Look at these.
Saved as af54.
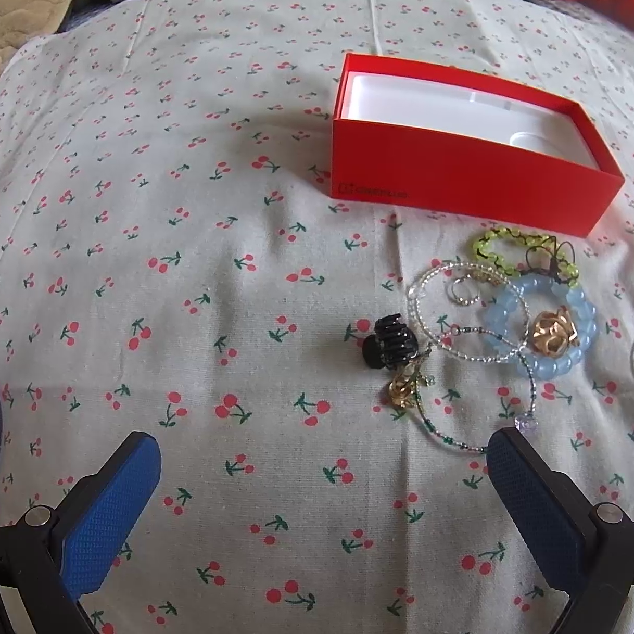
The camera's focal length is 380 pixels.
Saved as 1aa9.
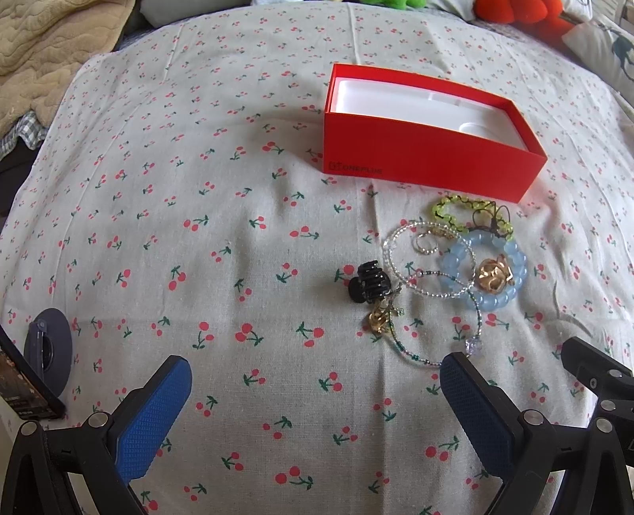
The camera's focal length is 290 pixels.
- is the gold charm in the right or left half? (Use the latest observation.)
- right
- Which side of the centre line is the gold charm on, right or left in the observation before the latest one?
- right
